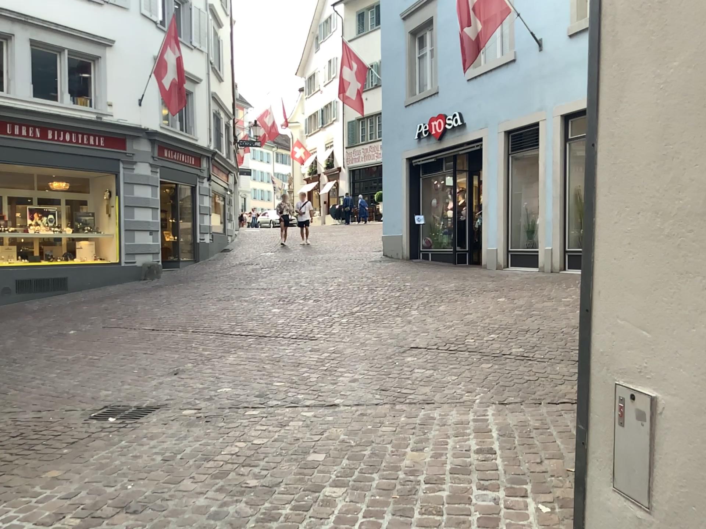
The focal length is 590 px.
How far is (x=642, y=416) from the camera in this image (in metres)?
1.50

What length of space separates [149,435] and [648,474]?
310 centimetres

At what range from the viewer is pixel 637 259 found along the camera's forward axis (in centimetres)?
153

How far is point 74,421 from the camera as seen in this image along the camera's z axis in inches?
164

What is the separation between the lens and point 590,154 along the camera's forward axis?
5.52 ft

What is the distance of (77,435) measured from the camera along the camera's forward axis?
12.5 feet

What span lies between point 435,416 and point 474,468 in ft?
2.82

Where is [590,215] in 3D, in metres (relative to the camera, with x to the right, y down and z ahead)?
(0.71, -0.15, 1.70)

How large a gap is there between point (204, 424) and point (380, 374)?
1.60m

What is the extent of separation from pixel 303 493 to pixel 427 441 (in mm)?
890

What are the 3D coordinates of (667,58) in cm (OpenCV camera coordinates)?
(79, -51, 144)

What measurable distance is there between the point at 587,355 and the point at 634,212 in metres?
0.44

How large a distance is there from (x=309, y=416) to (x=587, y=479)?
249cm

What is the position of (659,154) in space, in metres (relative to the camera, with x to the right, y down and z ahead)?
(0.78, -0.28, 1.46)

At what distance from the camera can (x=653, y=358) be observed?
147 centimetres

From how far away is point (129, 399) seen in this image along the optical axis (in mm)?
4766

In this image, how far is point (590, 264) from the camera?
1713 millimetres

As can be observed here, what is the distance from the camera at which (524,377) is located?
4.48 meters
